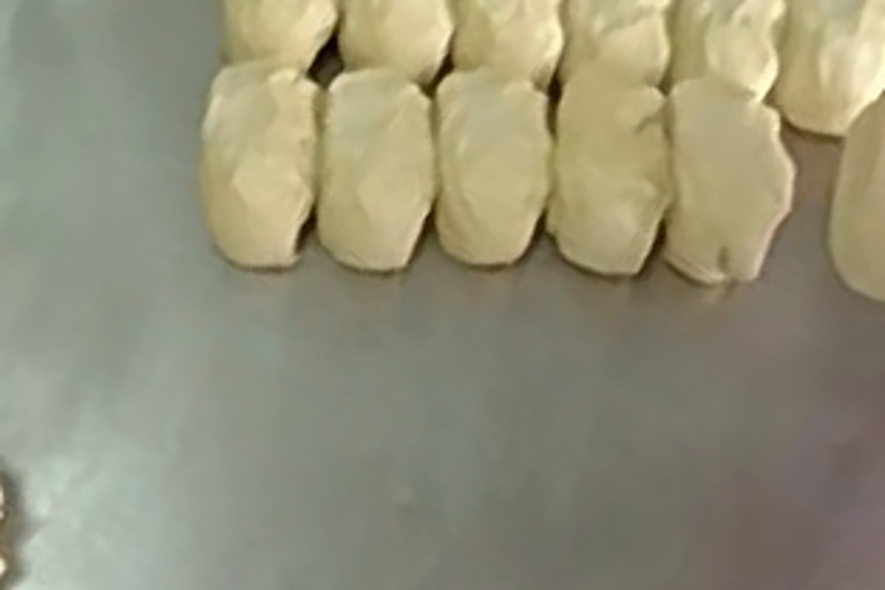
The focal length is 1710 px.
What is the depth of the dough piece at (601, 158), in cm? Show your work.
Opposite edges: (616, 70), (601, 276)
True size ~ 7.5 cm
Size in pixels = sqrt((616 - 601)**2 + (276 - 70)**2) = 207 px
Depth = focal length * true size / size in pixels = 1710 * 7.5 / 207 = 62.0 cm
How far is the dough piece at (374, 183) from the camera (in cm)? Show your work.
Opposite edges: (382, 70), (371, 273)
True size ~ 7.3 cm
Size in pixels = sqrt((382 - 371)**2 + (273 - 70)**2) = 203 px
Depth = focal length * true size / size in pixels = 1710 * 7.3 / 203 = 61.5 cm
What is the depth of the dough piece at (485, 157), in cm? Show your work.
Opposite edges: (490, 71), (489, 267)
True size ~ 7.1 cm
Size in pixels = sqrt((490 - 489)**2 + (267 - 71)**2) = 196 px
Depth = focal length * true size / size in pixels = 1710 * 7.1 / 196 = 61.9 cm
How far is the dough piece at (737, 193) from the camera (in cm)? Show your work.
Opposite edges: (717, 76), (710, 285)
True size ~ 7.6 cm
Size in pixels = sqrt((717 - 710)**2 + (285 - 76)**2) = 209 px
Depth = focal length * true size / size in pixels = 1710 * 7.6 / 209 = 62.2 cm
